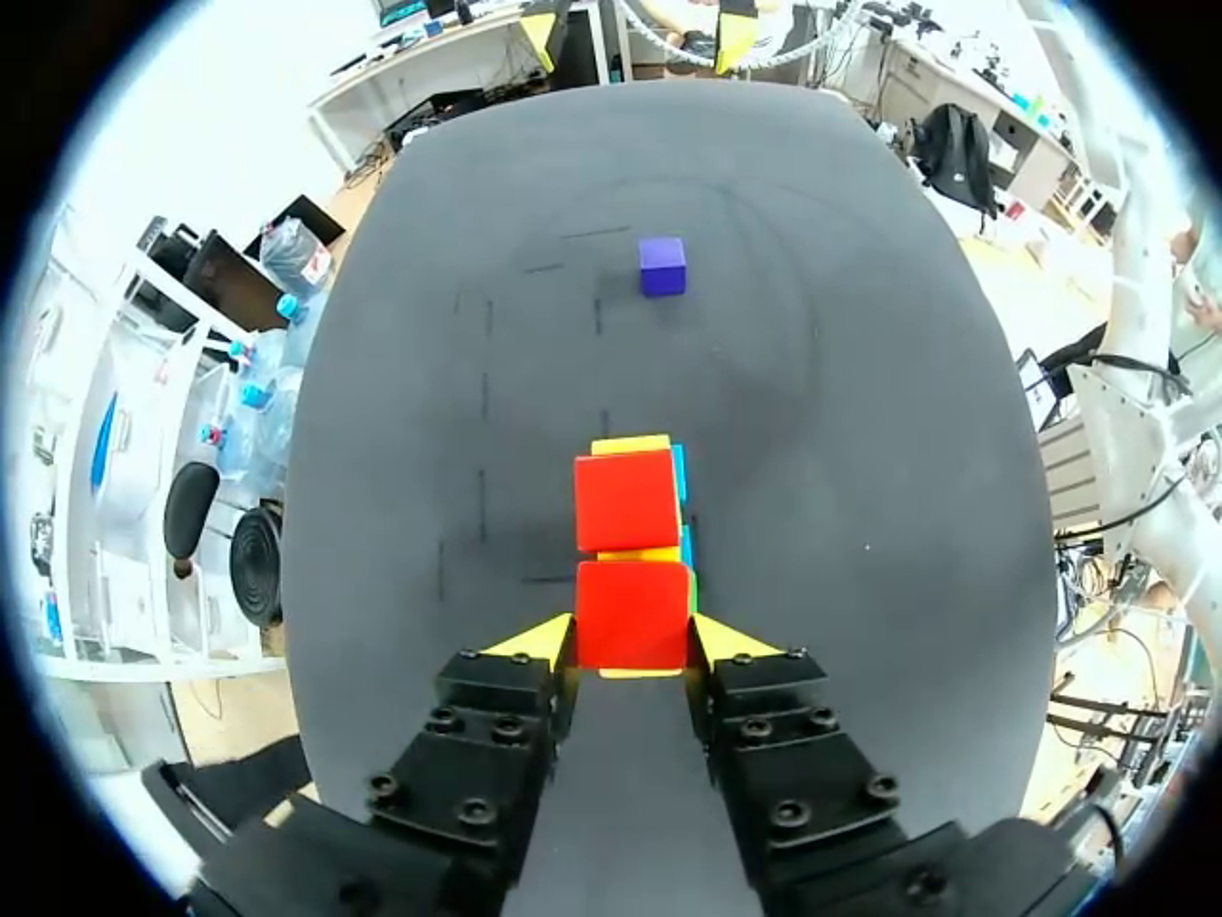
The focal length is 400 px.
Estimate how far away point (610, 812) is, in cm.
18.8
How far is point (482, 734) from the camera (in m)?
0.063
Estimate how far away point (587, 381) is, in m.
0.261
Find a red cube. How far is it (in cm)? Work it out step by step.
Pixel: (631, 608)
Opposite edges: (577, 614), (690, 617)
Size in pixels = √((690 - 577)² + (617 - 614)²) = 113 px
Physical size ≈ 3.1 cm
Distance = focal length · physical size / size in pixels = 400 · 3.1 / 113 = 11.0 cm
